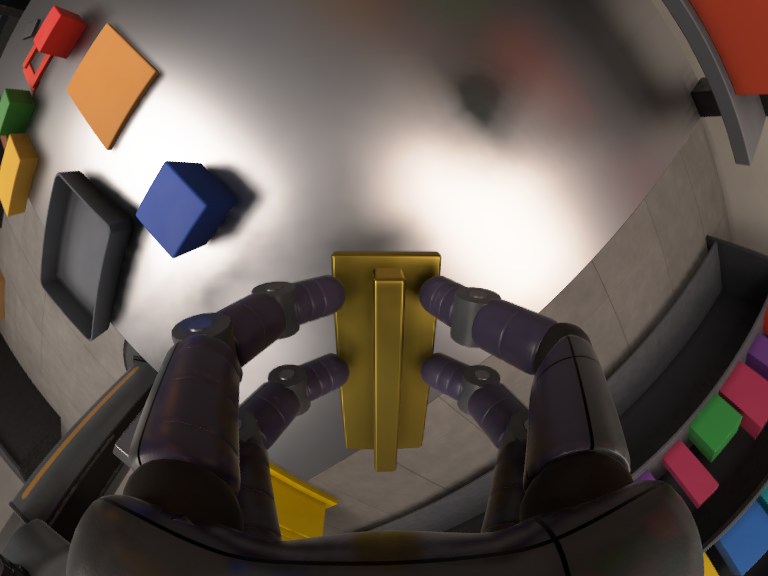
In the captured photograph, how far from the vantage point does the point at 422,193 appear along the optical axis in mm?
215

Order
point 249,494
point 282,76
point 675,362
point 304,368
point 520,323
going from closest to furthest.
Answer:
1. point 249,494
2. point 520,323
3. point 304,368
4. point 282,76
5. point 675,362

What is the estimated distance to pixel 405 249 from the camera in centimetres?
22.9

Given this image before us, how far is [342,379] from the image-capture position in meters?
0.148

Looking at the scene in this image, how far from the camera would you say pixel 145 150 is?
187mm

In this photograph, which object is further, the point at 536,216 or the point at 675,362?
the point at 675,362

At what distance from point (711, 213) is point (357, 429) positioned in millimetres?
2264

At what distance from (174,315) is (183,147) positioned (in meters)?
0.157

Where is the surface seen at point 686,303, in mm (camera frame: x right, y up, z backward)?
(1718, -88, -1065)

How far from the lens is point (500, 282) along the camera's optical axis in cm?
24.1

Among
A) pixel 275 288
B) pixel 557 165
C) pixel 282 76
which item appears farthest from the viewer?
pixel 557 165

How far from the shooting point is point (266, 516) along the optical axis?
0.217 ft

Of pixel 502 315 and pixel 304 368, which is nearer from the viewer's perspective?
pixel 502 315

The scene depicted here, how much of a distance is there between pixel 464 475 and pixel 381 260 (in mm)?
1794

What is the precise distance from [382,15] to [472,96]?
0.325 ft

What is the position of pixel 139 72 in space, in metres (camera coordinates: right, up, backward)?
(-0.222, 0.196, -0.153)

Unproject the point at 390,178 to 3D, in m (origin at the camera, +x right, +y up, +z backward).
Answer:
(0.005, 0.081, -0.211)

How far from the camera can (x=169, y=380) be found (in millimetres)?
54

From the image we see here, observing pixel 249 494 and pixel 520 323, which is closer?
pixel 249 494

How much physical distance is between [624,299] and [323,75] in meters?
1.570

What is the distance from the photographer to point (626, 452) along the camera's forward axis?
3.7cm

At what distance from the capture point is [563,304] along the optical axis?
1121 millimetres

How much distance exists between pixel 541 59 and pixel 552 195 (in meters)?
0.124
